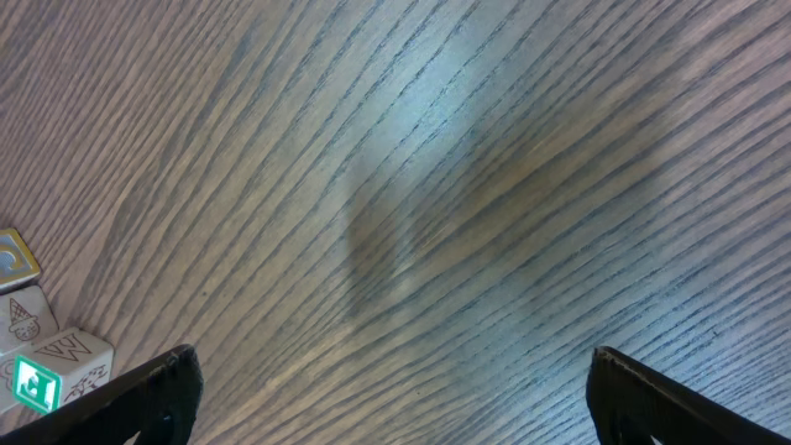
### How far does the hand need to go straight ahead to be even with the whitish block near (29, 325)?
Around 10.8 cm forward.

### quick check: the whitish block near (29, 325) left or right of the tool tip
The answer is left.

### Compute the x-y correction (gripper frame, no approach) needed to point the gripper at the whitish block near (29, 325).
The gripper should go 20.8 cm left and 7.7 cm down.

